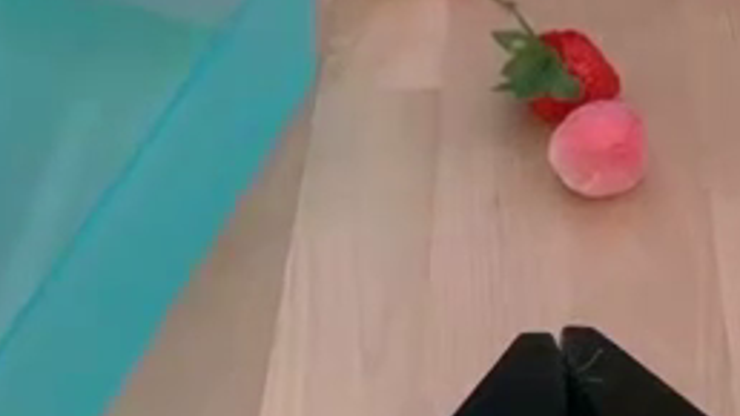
breadth of the pink berry at pixel (x=595, y=144)	31mm
